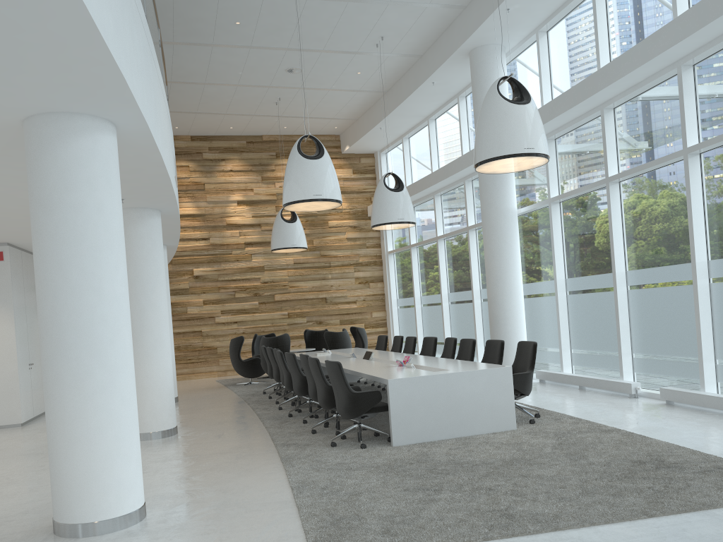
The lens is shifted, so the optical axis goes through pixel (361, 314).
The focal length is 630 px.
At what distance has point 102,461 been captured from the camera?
4.60 meters

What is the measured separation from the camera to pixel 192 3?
33.4 ft

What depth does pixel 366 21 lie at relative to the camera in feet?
37.0

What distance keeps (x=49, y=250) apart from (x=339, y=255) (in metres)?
13.8

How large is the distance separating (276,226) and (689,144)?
9246 millimetres

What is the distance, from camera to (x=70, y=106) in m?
4.47

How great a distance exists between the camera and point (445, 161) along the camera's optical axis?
15.0 m

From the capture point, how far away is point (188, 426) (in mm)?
9207

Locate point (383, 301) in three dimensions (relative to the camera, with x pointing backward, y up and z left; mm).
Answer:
(-18516, 375, -658)

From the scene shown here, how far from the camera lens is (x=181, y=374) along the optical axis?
1709 centimetres

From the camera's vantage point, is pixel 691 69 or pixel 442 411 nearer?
pixel 442 411

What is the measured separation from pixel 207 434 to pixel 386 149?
11.7m

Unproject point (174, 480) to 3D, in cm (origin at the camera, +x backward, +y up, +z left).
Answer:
(-605, -160, 181)

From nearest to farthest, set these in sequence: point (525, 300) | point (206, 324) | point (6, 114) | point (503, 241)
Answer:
point (6, 114)
point (503, 241)
point (525, 300)
point (206, 324)

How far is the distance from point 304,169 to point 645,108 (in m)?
4.77

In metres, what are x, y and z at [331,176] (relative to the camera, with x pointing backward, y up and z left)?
(-8.96, 1.97, 0.43)

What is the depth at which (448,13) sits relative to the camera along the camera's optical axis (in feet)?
36.7

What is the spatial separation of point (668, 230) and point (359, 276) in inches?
427

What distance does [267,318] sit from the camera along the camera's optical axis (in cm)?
1764

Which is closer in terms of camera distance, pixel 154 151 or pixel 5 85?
pixel 5 85

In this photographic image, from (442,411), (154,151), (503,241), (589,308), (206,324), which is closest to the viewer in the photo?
(154,151)

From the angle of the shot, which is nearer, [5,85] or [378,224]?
[5,85]

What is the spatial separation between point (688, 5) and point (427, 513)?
709 cm
